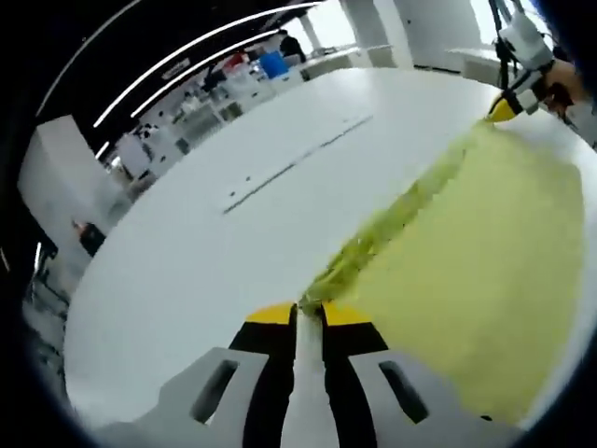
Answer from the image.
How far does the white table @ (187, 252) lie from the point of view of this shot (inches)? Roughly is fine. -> 9
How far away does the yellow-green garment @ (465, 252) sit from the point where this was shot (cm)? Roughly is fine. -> 11
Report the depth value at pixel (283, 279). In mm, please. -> 158
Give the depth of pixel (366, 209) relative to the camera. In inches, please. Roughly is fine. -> 7
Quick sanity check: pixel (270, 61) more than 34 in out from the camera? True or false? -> True.
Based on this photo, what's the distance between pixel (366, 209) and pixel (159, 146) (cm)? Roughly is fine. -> 223
